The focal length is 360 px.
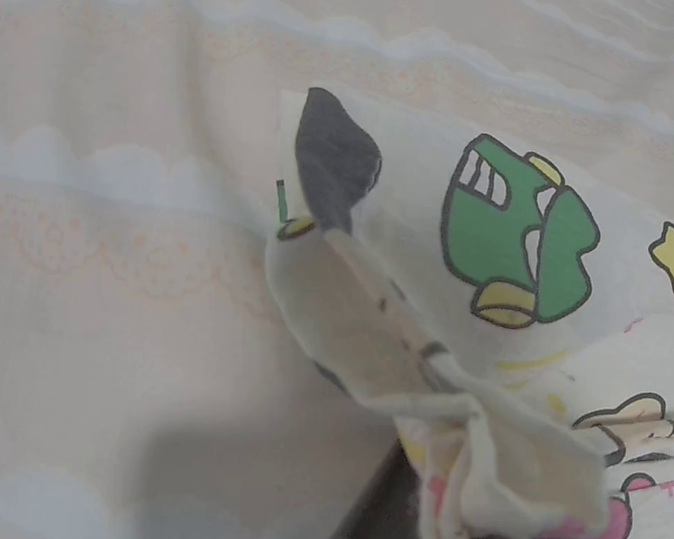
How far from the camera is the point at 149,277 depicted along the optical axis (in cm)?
8.1

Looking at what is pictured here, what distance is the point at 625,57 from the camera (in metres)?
0.147

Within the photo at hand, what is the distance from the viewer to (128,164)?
89mm

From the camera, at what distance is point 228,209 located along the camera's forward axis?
8.8cm

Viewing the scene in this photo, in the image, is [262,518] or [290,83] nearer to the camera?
[262,518]

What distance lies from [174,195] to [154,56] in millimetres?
52

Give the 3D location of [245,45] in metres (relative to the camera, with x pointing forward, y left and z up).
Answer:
(0.106, 0.033, 0.069)

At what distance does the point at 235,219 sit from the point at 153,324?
0.029 metres

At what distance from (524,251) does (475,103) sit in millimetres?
64

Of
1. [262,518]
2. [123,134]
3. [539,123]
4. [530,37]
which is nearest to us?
[262,518]

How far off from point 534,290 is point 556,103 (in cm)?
9.4

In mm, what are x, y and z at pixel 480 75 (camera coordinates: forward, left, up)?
(116, -50, 73)

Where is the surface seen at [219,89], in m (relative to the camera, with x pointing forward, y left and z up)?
(0.099, 0.036, 0.050)

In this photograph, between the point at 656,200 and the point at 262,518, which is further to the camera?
the point at 656,200

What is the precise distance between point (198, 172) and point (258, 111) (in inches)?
0.96

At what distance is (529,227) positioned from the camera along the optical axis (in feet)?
0.248

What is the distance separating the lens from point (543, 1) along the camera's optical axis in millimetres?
153

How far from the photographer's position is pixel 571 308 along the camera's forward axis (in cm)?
7.7

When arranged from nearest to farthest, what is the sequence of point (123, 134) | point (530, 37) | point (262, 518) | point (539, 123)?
point (262, 518)
point (123, 134)
point (539, 123)
point (530, 37)

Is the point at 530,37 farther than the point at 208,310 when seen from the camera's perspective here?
Yes

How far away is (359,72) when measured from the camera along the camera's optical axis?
0.108m

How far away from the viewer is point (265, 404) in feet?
0.243
